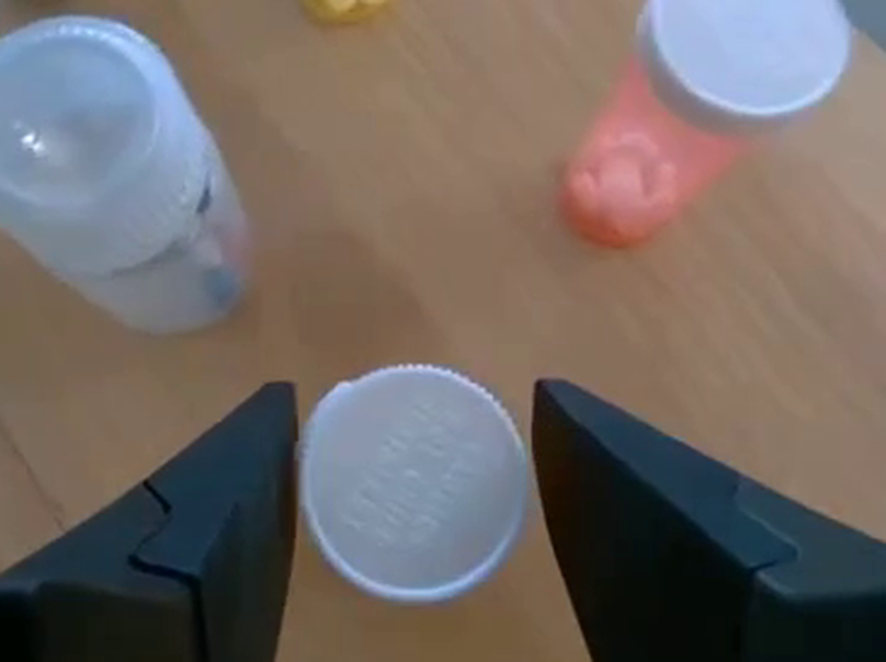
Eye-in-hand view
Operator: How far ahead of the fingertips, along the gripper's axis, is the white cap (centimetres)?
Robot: 0.8
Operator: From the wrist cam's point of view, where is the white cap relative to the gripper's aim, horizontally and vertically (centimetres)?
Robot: right by 3.5, up by 4.4
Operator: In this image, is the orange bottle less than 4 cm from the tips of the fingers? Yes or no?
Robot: Yes
